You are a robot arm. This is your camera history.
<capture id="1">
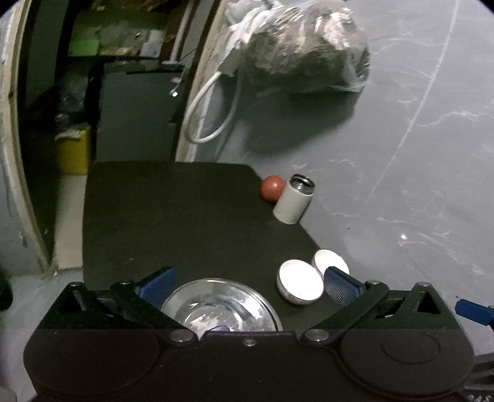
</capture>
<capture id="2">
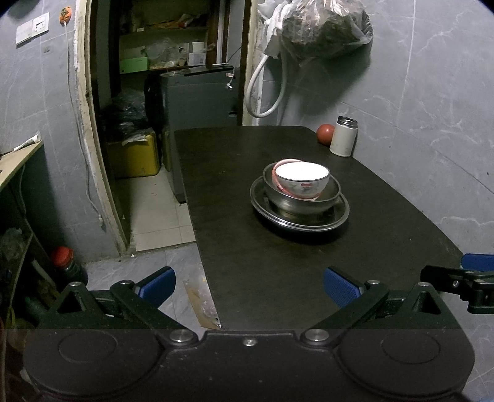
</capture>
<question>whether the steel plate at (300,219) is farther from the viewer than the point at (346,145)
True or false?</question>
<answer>false</answer>
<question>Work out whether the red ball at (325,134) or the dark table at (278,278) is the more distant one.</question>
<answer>red ball</answer>
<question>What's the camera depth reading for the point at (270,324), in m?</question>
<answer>0.227</answer>
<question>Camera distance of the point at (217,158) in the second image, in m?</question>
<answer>0.533</answer>
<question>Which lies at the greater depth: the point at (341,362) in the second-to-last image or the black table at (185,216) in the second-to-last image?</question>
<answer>black table at (185,216) in the second-to-last image</answer>
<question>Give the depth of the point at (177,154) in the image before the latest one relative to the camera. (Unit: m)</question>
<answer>0.908</answer>
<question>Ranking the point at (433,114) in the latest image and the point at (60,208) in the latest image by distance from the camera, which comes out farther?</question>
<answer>point at (60,208) in the latest image</answer>
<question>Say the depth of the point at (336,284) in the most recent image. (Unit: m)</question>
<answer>0.125</answer>
